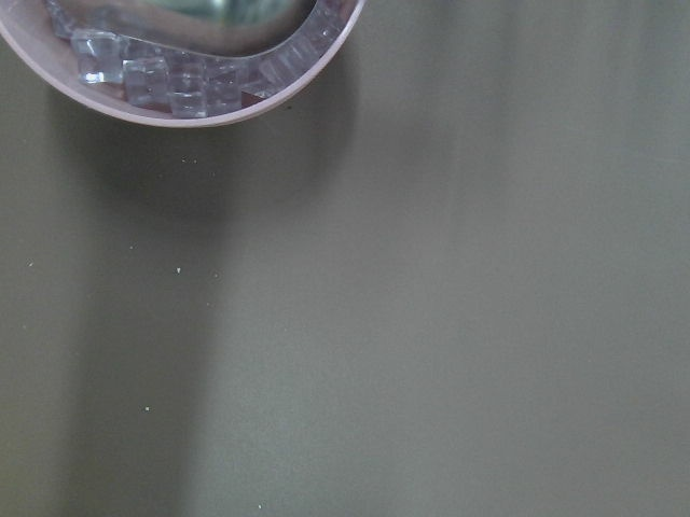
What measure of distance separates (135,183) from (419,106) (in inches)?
7.92

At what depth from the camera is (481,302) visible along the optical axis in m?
0.353

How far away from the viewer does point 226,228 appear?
1.121 feet

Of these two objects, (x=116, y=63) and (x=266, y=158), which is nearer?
(x=116, y=63)

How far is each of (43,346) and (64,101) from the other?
16.6 cm

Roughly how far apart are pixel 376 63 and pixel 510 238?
154 mm

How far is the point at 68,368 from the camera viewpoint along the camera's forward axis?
1.116 feet

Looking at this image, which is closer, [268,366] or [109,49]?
[109,49]

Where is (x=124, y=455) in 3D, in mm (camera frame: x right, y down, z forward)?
(-154, 138, 345)

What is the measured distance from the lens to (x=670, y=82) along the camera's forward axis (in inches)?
13.90

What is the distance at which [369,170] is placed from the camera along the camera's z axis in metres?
0.345

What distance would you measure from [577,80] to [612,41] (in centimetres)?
3.7

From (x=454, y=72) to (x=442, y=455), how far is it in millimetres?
270

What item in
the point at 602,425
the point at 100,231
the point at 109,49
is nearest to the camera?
the point at 109,49

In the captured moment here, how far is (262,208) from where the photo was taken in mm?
342

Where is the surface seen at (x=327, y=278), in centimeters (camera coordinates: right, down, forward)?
(-1.3, 1.5, 34.7)

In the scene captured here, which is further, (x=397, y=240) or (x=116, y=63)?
(x=397, y=240)

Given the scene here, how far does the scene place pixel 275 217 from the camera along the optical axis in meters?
0.343

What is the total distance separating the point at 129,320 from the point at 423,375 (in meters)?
0.207

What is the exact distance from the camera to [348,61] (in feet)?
1.118

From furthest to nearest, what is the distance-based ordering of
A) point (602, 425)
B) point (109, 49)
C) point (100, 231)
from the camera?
point (602, 425)
point (100, 231)
point (109, 49)

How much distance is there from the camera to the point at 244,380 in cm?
34.7

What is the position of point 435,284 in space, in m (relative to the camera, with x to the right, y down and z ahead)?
(0.062, 0.020, 0.351)
